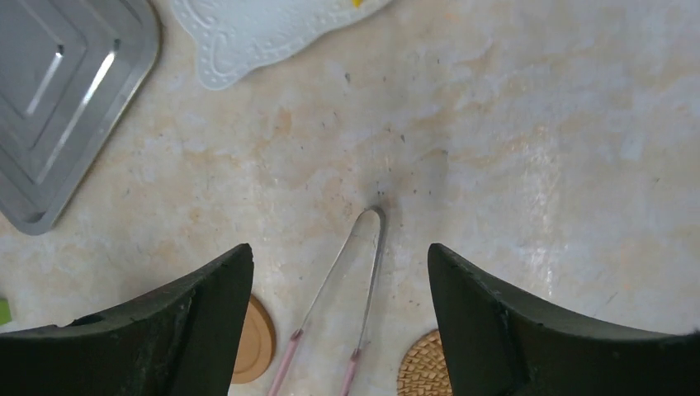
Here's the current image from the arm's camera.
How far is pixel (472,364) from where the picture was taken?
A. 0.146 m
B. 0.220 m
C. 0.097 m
C.
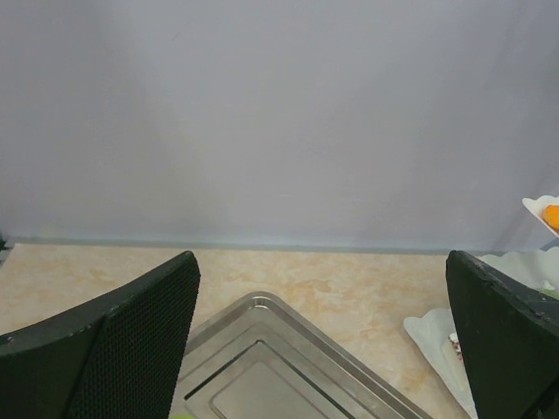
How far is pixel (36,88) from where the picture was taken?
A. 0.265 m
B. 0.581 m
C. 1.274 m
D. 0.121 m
B.
